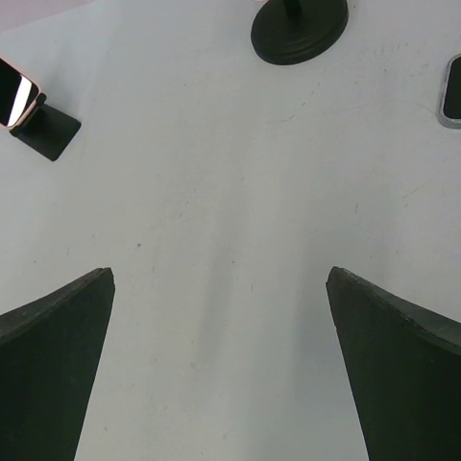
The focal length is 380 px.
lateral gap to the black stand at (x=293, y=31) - Right: 8.1cm.
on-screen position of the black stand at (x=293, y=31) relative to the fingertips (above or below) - Above.
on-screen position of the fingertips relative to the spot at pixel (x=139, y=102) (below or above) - Below.
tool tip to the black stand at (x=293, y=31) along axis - 35.7cm.
